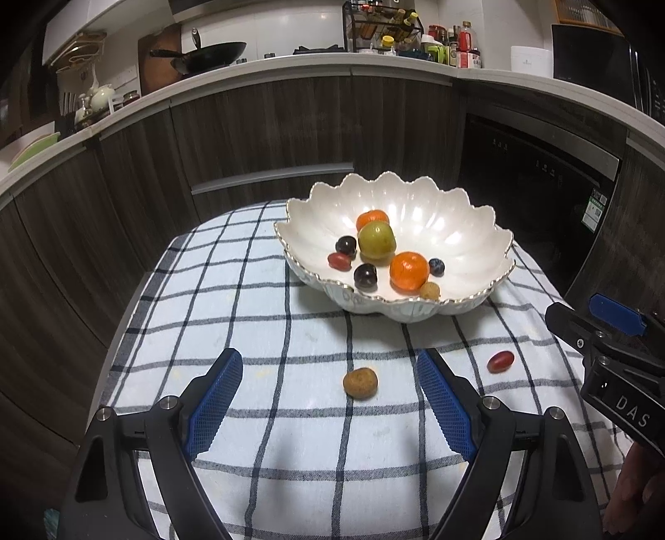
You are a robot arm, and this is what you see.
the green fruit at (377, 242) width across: 4.3 centimeters
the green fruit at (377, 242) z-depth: 29.0 centimeters
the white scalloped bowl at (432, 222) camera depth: 35.8 centimeters
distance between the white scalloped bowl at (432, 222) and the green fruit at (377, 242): 13.1 centimeters
